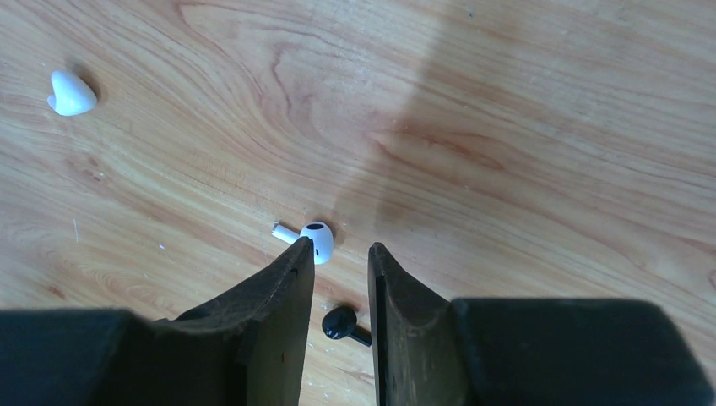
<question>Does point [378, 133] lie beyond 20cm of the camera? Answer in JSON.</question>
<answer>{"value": false}</answer>
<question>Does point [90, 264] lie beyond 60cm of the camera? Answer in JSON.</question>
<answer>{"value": false}</answer>
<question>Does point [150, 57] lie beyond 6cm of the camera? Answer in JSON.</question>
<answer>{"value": true}</answer>
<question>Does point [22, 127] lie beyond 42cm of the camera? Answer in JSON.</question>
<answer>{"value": false}</answer>
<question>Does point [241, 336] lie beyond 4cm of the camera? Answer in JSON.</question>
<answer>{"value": true}</answer>
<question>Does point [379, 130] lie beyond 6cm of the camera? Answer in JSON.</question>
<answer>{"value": true}</answer>
